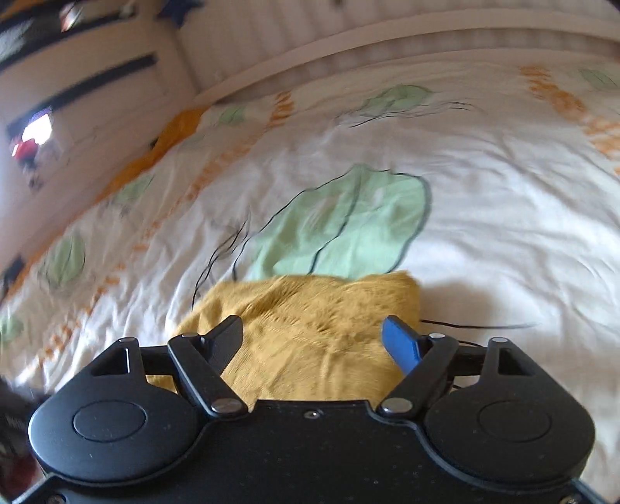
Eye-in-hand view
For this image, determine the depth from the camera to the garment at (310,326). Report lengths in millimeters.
186 mm
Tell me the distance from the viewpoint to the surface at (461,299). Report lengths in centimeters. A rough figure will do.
18 cm
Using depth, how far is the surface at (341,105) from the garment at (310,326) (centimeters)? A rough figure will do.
78 cm
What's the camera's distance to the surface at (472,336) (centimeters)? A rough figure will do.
16 cm
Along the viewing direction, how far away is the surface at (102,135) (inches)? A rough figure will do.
31 in
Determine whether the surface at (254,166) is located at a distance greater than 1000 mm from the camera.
nope
